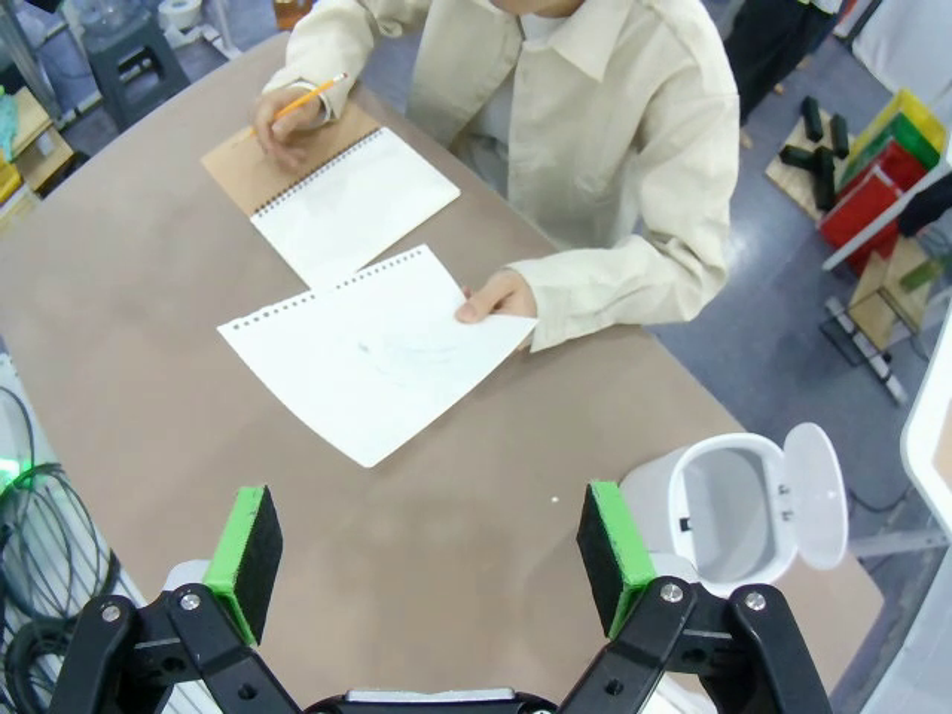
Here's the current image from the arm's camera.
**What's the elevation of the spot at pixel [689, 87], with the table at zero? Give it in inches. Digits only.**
7.8

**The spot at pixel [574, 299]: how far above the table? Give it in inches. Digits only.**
2.8

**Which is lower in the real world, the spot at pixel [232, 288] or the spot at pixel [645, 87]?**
spot at pixel [232, 288]

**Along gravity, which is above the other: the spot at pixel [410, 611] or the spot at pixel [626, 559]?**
spot at pixel [626, 559]

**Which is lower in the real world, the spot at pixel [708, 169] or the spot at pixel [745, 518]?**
spot at pixel [745, 518]

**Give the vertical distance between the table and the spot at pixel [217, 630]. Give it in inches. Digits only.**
16.7

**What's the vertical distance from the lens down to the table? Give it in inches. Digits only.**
20.7

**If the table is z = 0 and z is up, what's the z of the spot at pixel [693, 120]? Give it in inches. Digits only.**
6.9

